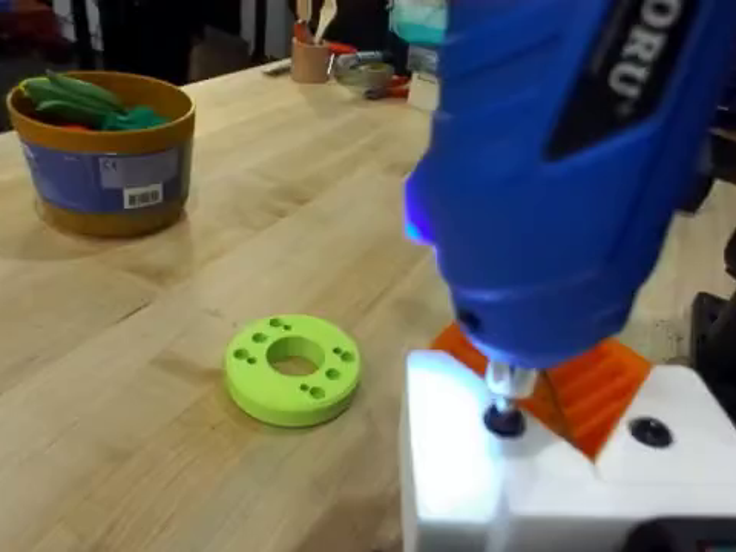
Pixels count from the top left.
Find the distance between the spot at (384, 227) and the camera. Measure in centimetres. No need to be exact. 53
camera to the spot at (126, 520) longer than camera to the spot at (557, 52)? Yes
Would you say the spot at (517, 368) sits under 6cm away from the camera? No
